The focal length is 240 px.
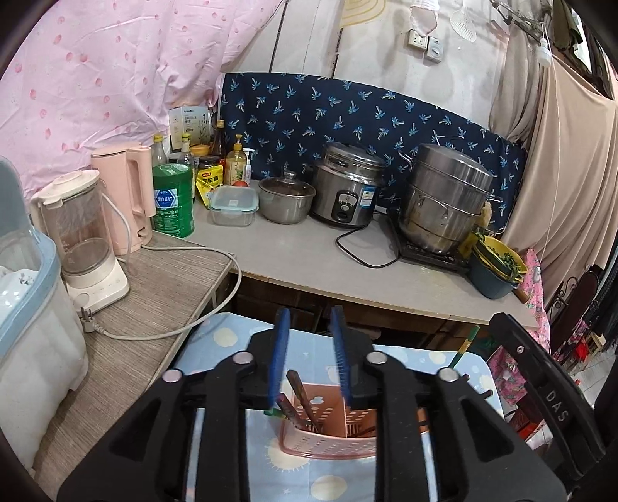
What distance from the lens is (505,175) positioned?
29.87 inches

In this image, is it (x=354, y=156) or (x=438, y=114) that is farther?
(x=438, y=114)

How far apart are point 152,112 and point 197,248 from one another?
0.498 m

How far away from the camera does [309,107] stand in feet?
2.781

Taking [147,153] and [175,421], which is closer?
[175,421]

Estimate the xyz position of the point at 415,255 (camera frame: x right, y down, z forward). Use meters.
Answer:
(0.333, 0.015, 0.703)

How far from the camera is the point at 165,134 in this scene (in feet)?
2.226

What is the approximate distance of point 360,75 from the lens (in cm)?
82.5

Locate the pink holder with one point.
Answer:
(328, 433)

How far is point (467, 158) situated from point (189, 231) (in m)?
0.828

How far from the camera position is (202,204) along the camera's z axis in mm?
779

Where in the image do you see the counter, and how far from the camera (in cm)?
[309,255], 64.3 cm

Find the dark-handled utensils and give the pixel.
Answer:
(303, 398)

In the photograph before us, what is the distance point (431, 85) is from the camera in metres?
0.789

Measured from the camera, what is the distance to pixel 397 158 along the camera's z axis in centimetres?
90.6

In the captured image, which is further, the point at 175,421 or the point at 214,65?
the point at 214,65

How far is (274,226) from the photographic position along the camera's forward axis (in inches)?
29.17

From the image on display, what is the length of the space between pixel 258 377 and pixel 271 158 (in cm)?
108.2

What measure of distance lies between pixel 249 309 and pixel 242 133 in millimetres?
766

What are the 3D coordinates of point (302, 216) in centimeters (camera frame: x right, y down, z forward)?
(-2.4, -11.2, 78.2)
